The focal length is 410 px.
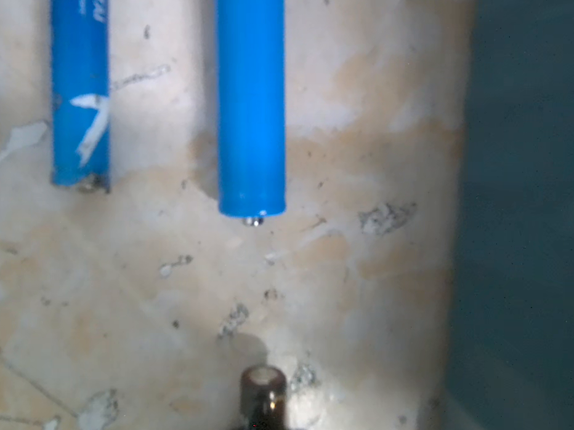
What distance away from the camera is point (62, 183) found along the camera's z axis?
0.229 feet

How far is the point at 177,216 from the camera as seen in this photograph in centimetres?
8.3

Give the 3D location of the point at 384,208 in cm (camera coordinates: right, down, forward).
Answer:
(2.2, -0.1, 9.5)

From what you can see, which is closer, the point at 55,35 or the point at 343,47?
the point at 55,35

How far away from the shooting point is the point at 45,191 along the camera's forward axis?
0.251 feet

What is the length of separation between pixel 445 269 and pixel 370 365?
0.028 metres

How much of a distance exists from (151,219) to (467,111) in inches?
2.90

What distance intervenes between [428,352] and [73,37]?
0.098m

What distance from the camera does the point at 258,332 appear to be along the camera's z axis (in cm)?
9.1

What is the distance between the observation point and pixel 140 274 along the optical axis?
0.272 ft

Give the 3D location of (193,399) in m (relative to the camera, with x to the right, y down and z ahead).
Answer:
(-0.020, 0.038, 0.089)

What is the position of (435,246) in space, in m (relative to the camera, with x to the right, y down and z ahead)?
(0.035, 0.007, 0.099)

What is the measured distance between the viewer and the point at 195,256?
0.085 metres

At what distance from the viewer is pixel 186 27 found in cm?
7.9

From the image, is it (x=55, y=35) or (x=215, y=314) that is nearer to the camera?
(x=55, y=35)

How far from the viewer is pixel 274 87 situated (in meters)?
0.074

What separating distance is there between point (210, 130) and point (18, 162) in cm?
3.6

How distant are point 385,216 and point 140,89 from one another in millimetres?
58

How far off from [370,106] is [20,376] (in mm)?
89

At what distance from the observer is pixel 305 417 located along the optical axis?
0.097 metres
